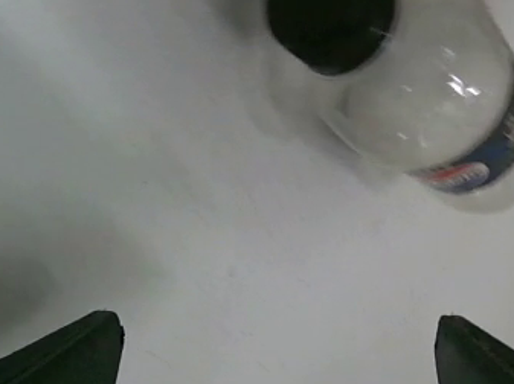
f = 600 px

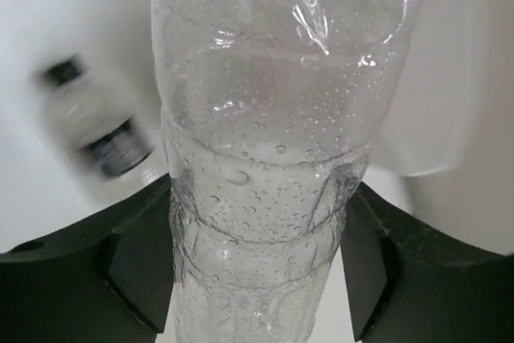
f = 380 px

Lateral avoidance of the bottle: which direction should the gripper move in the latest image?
right
